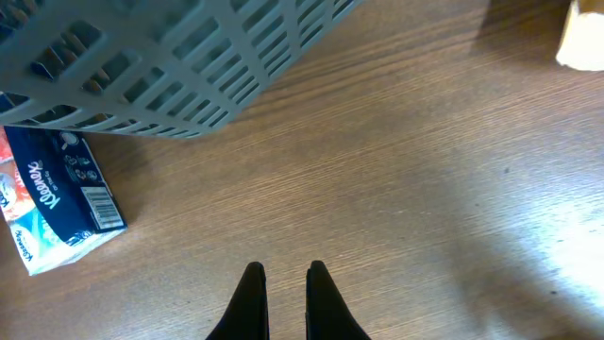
Depth reading at the container near (170, 66)? 147 millimeters
Depth reading at the point at (203, 201)? 318 millimeters
Depth reading at the Kleenex tissue packet near (57, 193)? 275 millimeters
Depth reading at the point at (391, 191)? 297 millimeters
